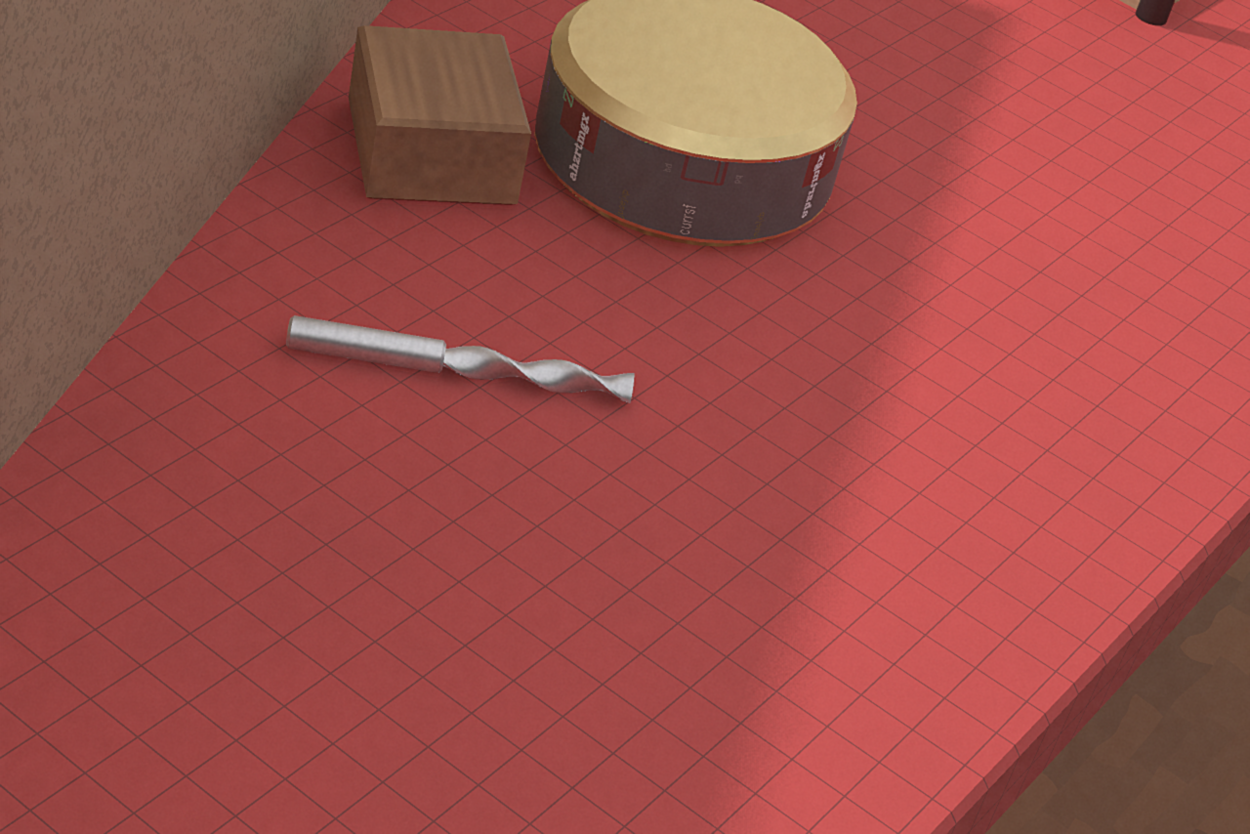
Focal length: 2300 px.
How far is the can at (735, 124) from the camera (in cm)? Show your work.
Real span ≈ 8.3 cm
Opposite edges: (542, 87), (845, 146)
Apparent span = sqrt((845 - 542)^2 + (146 - 87)^2) = 309 px
Depth = focal length * real span / apparent span = 2300 * 8.3 / 309 = 61.8 cm
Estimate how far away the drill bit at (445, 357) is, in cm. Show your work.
Real span ≈ 8.3 cm
Opposite edges: (287, 331), (632, 388)
Apparent span = sqrt((632 - 287)^2 + (388 - 331)^2) = 350 px
Depth = focal length * real span / apparent span = 2300 * 8.3 / 350 = 54.5 cm
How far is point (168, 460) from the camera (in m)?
0.512
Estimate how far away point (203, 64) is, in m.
0.541
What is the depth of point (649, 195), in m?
0.602
